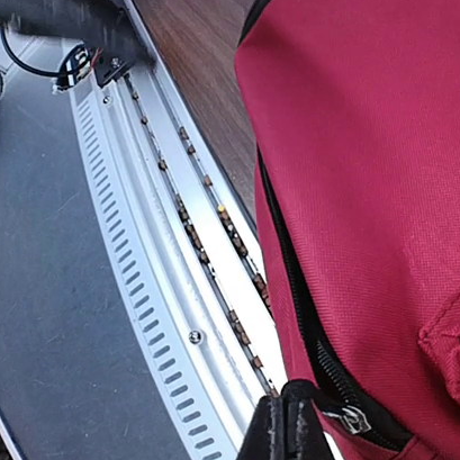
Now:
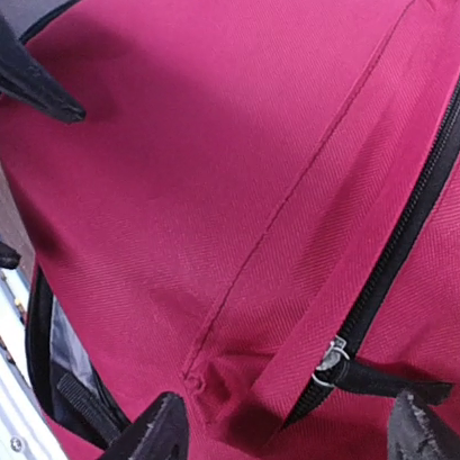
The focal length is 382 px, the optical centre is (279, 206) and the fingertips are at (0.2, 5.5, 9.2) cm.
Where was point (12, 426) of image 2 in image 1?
[194, 320]
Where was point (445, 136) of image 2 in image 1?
out of view
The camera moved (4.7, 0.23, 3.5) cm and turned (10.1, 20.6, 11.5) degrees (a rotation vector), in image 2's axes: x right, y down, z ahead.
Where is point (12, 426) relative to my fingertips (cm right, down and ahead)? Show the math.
Same point in image 1: (194, 320)
Lens distortion: too large to triangulate
Depth by eye ≈ 17.6 cm
Right of the camera ≈ -17.3 cm
Down from the camera ≈ 14.3 cm
Offset = (right, down, depth) - fingertips = (-17.3, 14.3, 17.6) - (0.2, 5.5, 9.2) = (-17.5, 8.8, 8.4) cm
Would closing now pinch that exact spot? no
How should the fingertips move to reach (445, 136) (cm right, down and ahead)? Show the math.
Same point in image 1: out of view, so can't triangulate
Depth by eye ≈ 11.9 cm
Right of the camera ≈ 5.6 cm
Down from the camera ≈ -2.4 cm
Offset = (right, down, depth) - fingertips = (5.6, -2.4, 11.9) - (0.2, 5.5, 9.2) = (5.4, -7.9, 2.7) cm
Would closing now pinch that exact spot? no
